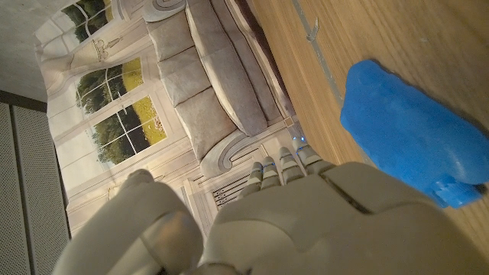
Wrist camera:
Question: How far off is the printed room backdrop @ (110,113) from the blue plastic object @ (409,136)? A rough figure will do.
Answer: 76 cm

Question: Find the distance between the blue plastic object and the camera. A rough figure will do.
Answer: 14 cm

